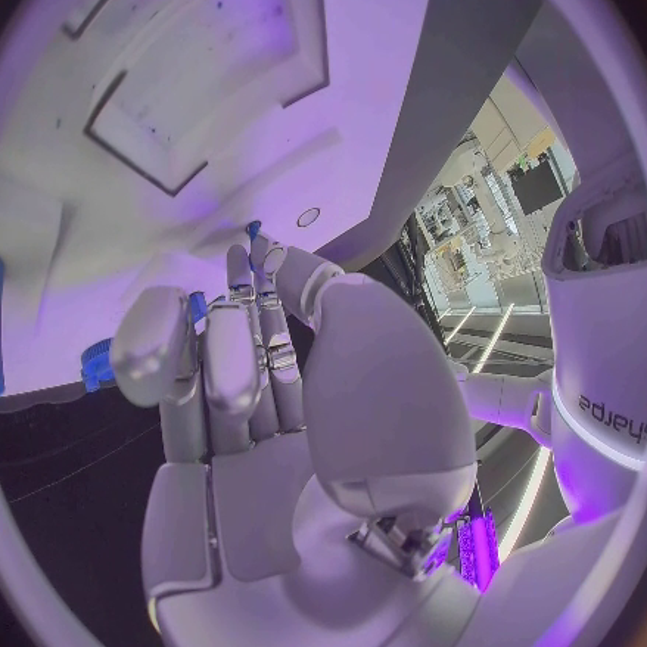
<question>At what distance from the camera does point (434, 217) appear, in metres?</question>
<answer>I'd estimate 3.068 metres.</answer>
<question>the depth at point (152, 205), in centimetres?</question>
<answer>6.5 centimetres from the camera.</answer>
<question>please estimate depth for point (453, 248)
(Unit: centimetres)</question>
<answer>288.9 centimetres.</answer>
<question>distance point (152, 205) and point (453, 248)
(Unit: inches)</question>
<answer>It comes to 148.3 inches.</answer>
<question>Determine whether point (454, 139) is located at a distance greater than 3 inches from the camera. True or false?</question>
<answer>true</answer>
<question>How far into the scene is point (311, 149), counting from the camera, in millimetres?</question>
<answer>About 98 millimetres.</answer>
